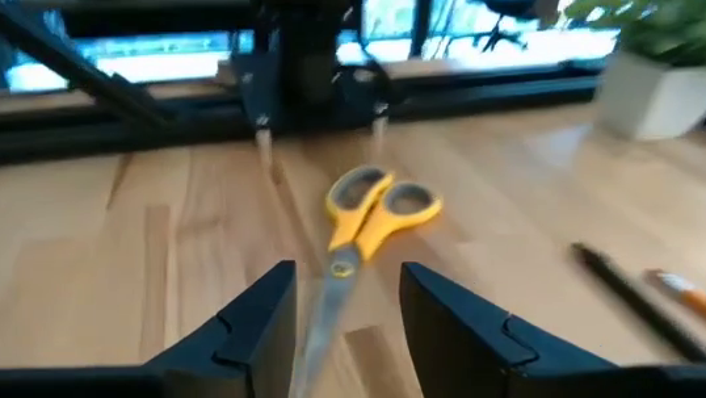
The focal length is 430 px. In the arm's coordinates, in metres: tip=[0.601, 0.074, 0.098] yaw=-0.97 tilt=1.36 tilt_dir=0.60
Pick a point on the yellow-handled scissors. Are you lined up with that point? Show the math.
Yellow-handled scissors: pixel (361, 237)
Spot straight below the gripper: below the picture
Offset right in the picture ≈ 0.018 m
Offset up in the picture ≈ 0.128 m
Picture right, in the arm's axes = (cos(yaw), sin(yaw)) = (cos(-0.97), sin(-0.97)) = (0.565, -0.825)
Picture up, in the arm's axes = (-sin(yaw), cos(yaw)) = (0.825, 0.565)
Move = offset right × picture right + offset up × picture up = 0.018 × (0.565, -0.825) + 0.128 × (0.825, 0.565) = (0.116, 0.057) m
New position = tip + move = (0.601, 0.074) + (0.116, 0.057) = (0.717, 0.131) m
Distance to move = √(0.116² + 0.057²) = 0.129 m
Lined up (within 0.02 m)? 0.129 ≥ 0.02, so no
